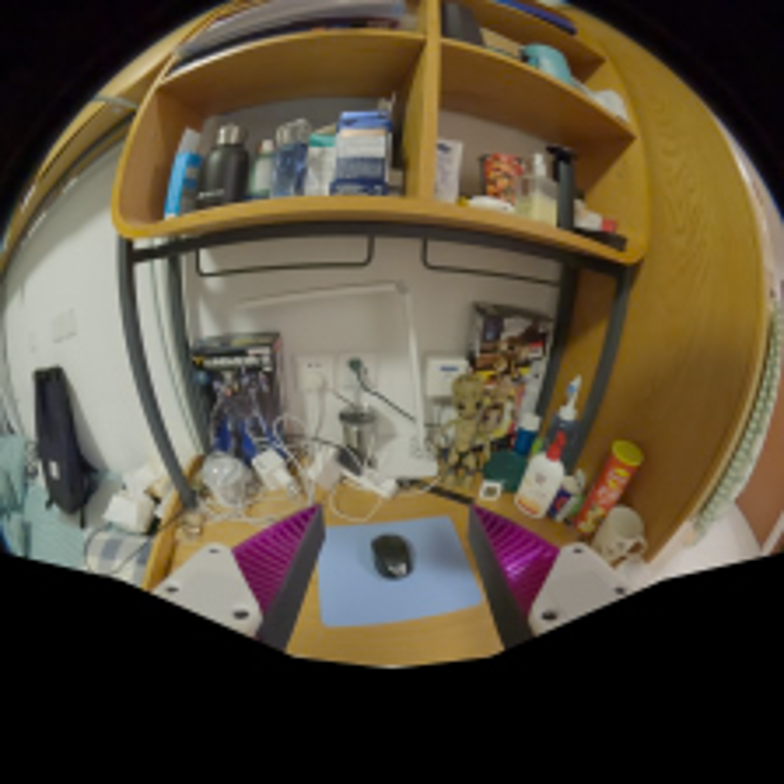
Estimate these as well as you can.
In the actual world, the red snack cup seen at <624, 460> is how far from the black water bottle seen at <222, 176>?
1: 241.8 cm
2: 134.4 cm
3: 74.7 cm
3
